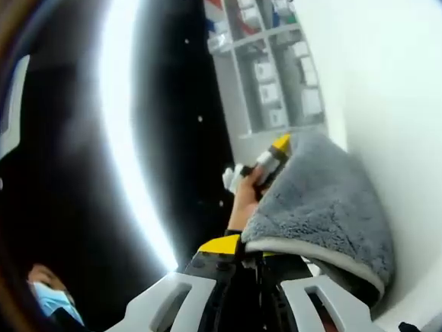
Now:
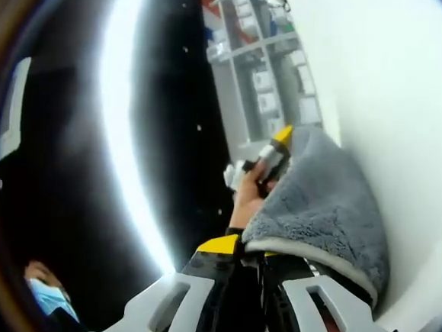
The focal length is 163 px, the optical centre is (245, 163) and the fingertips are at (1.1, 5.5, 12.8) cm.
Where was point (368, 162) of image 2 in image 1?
[370, 154]
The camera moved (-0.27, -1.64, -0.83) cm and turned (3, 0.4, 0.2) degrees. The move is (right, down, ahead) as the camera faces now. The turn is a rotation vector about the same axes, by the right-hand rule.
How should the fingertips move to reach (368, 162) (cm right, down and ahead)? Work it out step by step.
Match in image 1: (370, 154)
Lens distortion: too large to triangulate
Estimated depth: about 15.0 cm
Right of the camera: about 14.4 cm
Down from the camera: about 0.0 cm
From the fingertips = (right, down, depth) - fingertips = (14.4, 0.0, 15.0) - (1.1, 5.5, 12.8) = (13.3, -5.5, 2.2) cm
Between the fingers? no
